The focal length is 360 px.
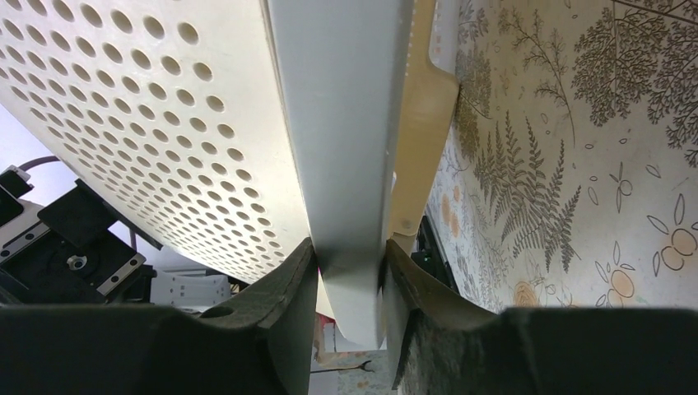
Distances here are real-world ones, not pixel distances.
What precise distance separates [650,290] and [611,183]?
4.6 centimetres

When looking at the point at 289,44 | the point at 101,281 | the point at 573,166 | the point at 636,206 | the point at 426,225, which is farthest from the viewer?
the point at 426,225

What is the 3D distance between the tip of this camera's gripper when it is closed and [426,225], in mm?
409

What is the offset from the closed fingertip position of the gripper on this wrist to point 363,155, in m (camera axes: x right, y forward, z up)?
(0.003, -0.062, 0.029)

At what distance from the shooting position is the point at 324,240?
119 mm

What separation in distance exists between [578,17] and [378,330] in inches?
7.09

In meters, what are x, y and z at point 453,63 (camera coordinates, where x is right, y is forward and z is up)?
(0.106, 0.370, 0.144)

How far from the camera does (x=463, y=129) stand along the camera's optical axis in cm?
35.7

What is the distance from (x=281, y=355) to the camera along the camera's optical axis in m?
0.07

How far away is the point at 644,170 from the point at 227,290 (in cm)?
63.3

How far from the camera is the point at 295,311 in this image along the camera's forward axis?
0.08 metres

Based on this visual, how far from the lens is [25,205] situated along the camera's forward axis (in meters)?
0.32

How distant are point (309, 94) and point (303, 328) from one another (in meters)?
0.06

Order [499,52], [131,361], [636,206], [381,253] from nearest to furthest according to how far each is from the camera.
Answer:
[131,361]
[381,253]
[636,206]
[499,52]

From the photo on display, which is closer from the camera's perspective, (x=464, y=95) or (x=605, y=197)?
(x=605, y=197)

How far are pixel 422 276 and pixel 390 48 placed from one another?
6.1cm

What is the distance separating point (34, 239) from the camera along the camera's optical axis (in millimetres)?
309

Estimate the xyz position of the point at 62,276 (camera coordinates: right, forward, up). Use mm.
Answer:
(-250, 303, -65)

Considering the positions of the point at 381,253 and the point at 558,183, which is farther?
the point at 558,183

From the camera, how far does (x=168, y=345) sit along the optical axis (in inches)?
1.30

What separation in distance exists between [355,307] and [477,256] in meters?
0.21

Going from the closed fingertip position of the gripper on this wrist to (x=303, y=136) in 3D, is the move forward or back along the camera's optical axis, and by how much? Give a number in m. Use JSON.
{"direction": "back", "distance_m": 0.063}

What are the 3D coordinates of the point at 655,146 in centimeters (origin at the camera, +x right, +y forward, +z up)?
(11.3, 13.1, 2.0)

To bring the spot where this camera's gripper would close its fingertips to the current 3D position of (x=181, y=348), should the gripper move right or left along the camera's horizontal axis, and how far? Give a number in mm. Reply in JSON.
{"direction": "left", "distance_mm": 16}

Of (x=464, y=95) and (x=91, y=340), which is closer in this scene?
(x=91, y=340)

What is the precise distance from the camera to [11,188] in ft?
1.05

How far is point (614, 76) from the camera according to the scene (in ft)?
0.49
